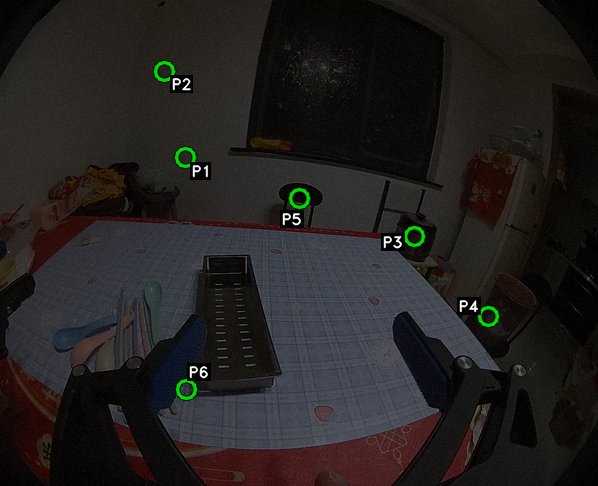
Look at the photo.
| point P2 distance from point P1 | 634mm |
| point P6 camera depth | 227mm |
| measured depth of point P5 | 1268mm |
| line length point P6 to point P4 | 1102mm |
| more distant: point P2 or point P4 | Point P2 |
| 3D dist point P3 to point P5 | 737mm |
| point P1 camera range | 1224mm |
